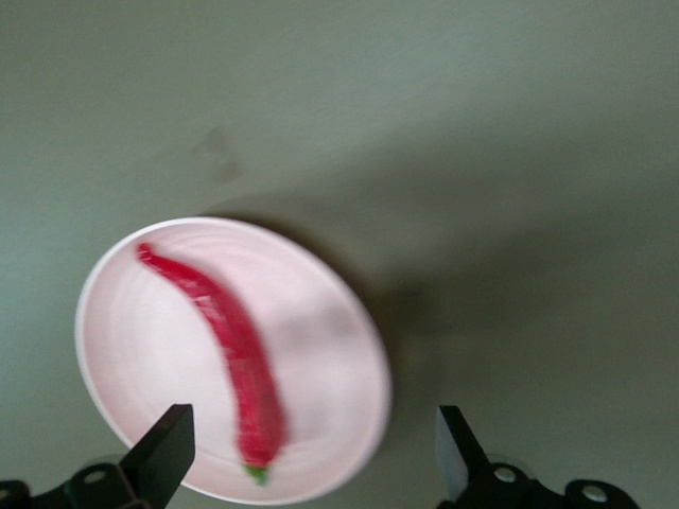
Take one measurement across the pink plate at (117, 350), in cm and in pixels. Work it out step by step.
Actual size ≈ 20.2 cm
Edge pixels: (97, 264), (371, 456)
Size in the image = √((371 - 97)² + (456 - 264)²) = 335 px
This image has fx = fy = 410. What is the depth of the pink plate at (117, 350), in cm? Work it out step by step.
Depth = focal length · actual size / size in the image = 410 · 20.2 / 335 = 24.7 cm
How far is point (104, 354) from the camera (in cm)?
26.8
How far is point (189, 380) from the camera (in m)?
0.28
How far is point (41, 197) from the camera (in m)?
0.27
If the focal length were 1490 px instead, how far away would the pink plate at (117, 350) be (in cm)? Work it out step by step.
Depth = focal length · actual size / size in the image = 1490 · 20.2 / 335 = 89.8 cm
